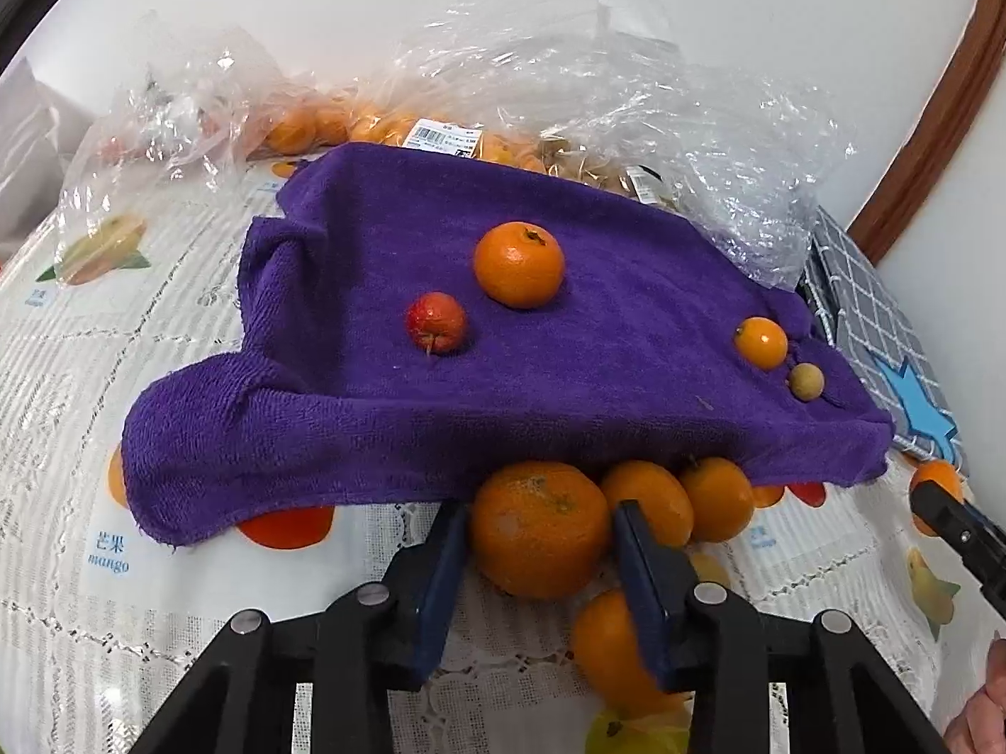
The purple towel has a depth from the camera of 0.10 m.
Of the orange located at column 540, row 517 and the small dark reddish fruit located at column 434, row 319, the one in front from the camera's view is the orange.
